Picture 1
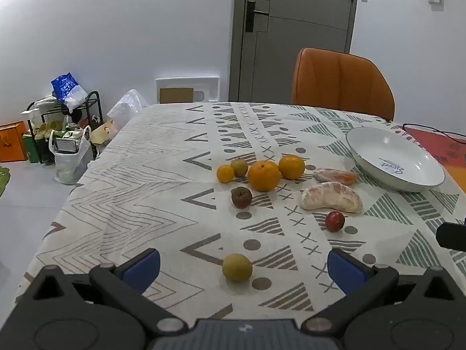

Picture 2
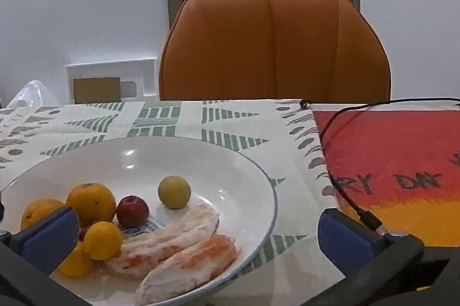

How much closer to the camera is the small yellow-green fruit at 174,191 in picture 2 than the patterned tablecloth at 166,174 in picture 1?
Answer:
0.064 m.
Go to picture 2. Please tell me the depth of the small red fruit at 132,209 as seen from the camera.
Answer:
Approximately 0.267 m.
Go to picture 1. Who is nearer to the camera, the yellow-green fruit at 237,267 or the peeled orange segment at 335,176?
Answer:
The yellow-green fruit.
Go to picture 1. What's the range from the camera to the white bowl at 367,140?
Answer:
Approximately 0.462 m.
